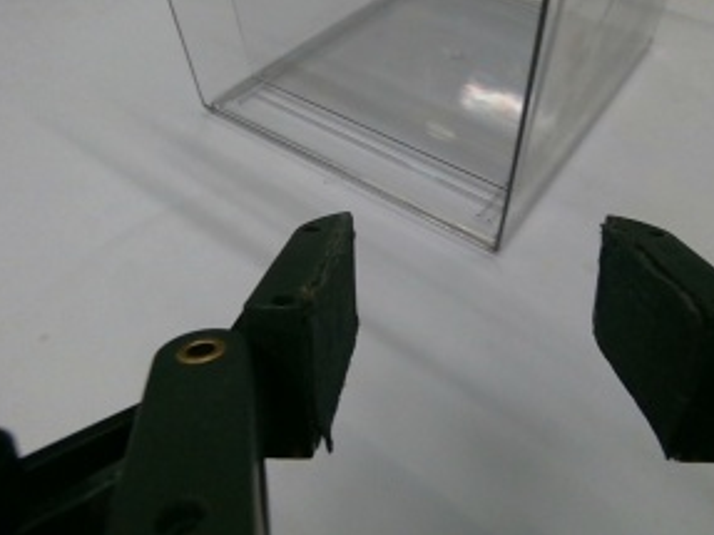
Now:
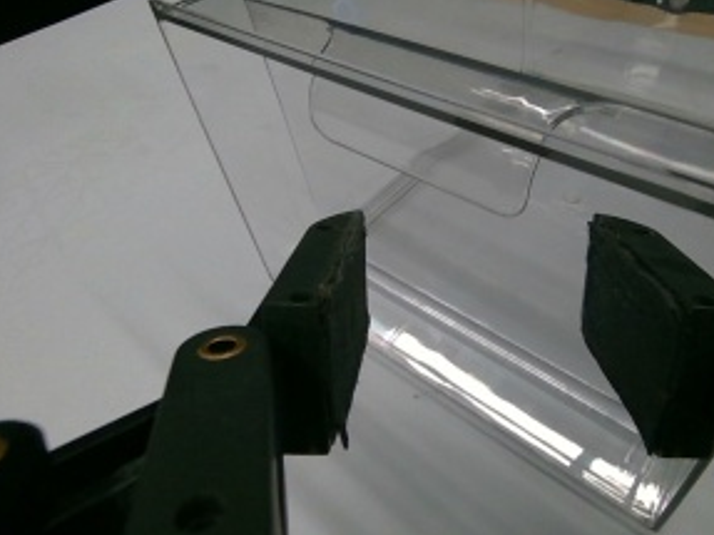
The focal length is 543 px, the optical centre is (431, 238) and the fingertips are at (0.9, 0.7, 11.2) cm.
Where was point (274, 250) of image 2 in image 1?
[210, 78]
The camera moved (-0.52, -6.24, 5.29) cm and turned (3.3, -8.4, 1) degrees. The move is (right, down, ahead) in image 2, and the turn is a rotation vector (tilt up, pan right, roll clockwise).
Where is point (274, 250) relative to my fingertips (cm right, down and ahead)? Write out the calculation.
In image 1: (210, 78)
Lens distortion: small
Without the rotation = (210, 78) rotated by (-3.3, 8.4, -1) degrees = (298, 121)
Disparity in y = 121 - 250 = -129 px
Pixels from centre = 121 - 238 = -117 px
Depth = (focal length × move down - pixels from centre × move ahead) / disparity = (543 × (-6.24) - (-117) × 5.29) / (-129) = (-3388.32 - (-618.93)) / (-129) = -2769.39 / (-129) = 21.5 cm
Right of the camera = (x - centre x) × depth / focal length = (274 - 431) × 21.5 / 543 = -6.2 cm
Down from the camera = (y - centre y) × depth / focal length = (250 - 238) × 21.5 / 543 = 0.5 cm
Offset = (right, down, depth) - fingertips = (-6.2, 0.5, 21.5) - (0.9, 0.7, 11.2) = (-7.1, -0.2, 10.3) cm
Between the fingers? no
